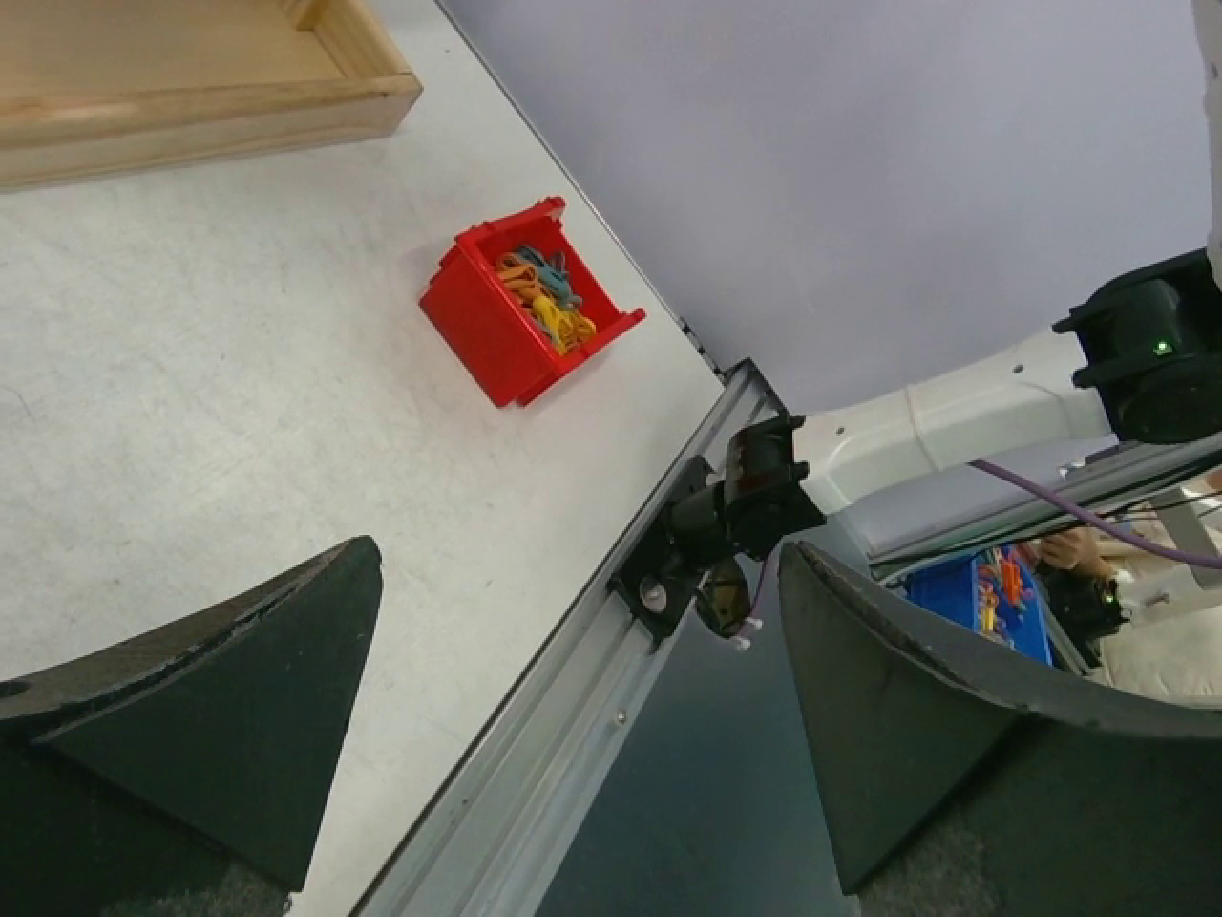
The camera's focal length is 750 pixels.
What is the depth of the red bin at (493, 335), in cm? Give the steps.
Actual size ≈ 11.9 cm
Edges: (473, 227), (575, 368)
Size in the image = √((575 − 473)² + (368 − 227)²) = 174 px
Depth = focal length × actual size ÷ size in the image = 750 × 11.9 ÷ 174 = 51.3 cm
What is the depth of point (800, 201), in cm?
76.0
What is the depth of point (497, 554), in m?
0.515
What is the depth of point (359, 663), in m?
0.139
